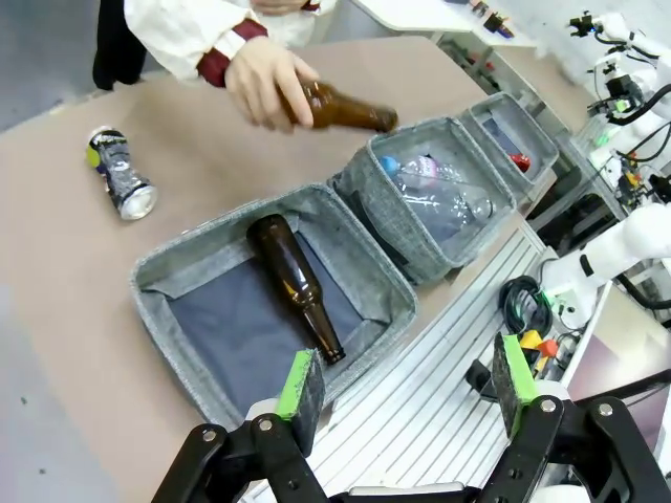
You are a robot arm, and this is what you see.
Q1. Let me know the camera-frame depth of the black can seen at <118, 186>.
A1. about 397mm

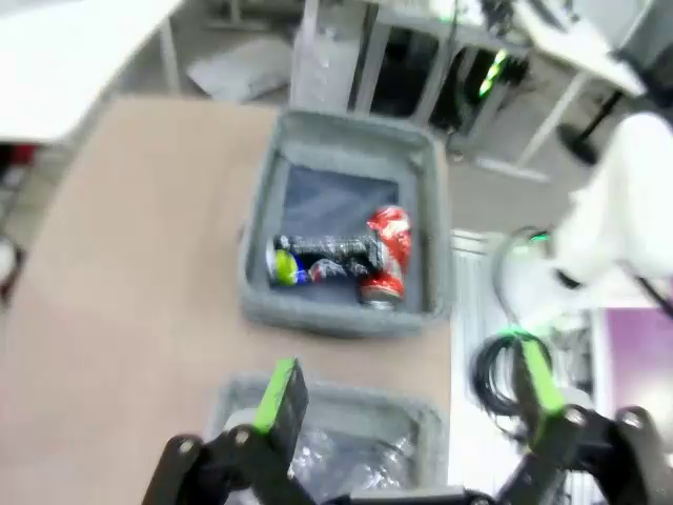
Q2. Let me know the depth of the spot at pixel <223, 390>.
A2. about 309mm

